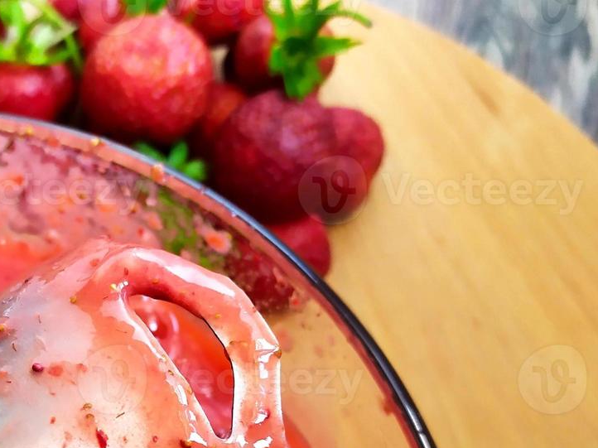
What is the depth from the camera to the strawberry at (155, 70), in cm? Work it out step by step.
Edge pixels: (81, 78), (215, 77)
Real size across the view ≈ 2.6 cm
Apparent size = √((215 − 81)² + (78 − 77)²) = 134 px
Focal length ≈ 2000 px
Depth = focal length × real size / apparent size = 2000 × 2.6 / 134 = 38.8 cm
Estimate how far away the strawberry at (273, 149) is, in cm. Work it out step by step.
Edge pixels: (273, 90), (273, 224)
Real size across the view ≈ 2.5 cm
Apparent size = 224 − 90 = 134 px
Depth = focal length × real size / apparent size = 2000 × 2.5 / 134 = 37.3 cm
